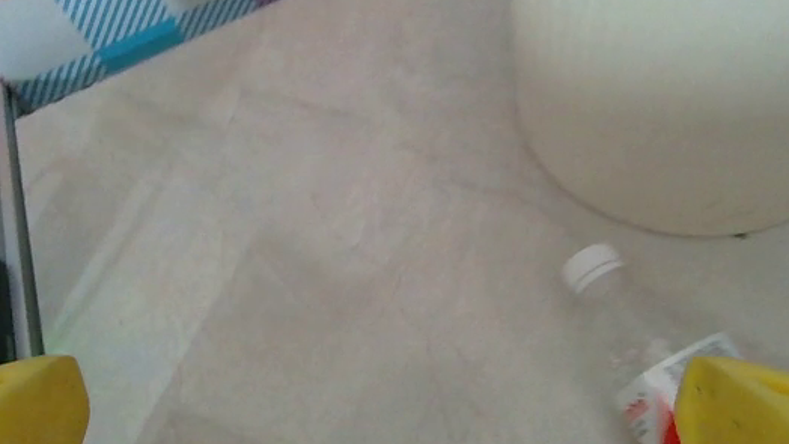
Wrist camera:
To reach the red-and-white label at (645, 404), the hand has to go right.
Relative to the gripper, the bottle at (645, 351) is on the right.
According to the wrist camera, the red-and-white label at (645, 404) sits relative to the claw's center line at 15.0 centimetres down.
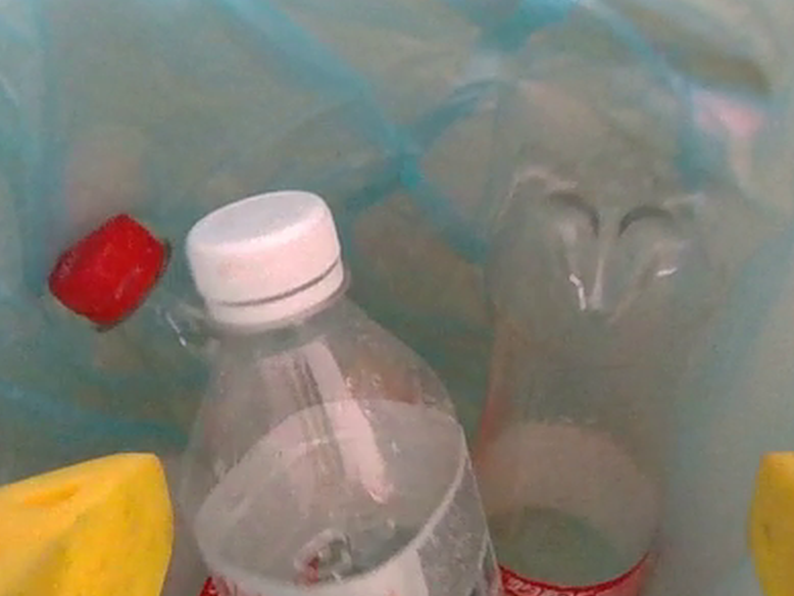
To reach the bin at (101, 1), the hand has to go left.
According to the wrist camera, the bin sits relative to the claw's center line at 3.5 centimetres up.
